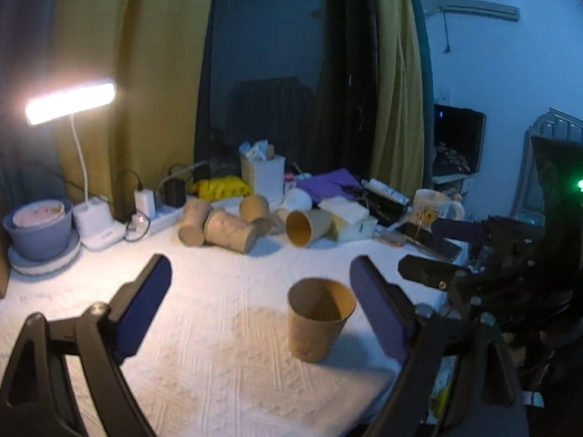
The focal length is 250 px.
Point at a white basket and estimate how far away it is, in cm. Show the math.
Location: (263, 173)
Edges: (241, 178), (283, 178)
Size in pixels = 283 - 241 = 42 px
Real size ≈ 11.7 cm
Distance = focal length * real size / size in pixels = 250 * 11.7 / 42 = 69.6 cm
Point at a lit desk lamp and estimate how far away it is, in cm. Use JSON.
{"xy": [70, 105], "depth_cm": 28.5}
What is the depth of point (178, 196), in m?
0.578
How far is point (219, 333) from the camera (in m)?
0.277
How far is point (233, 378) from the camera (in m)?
0.214
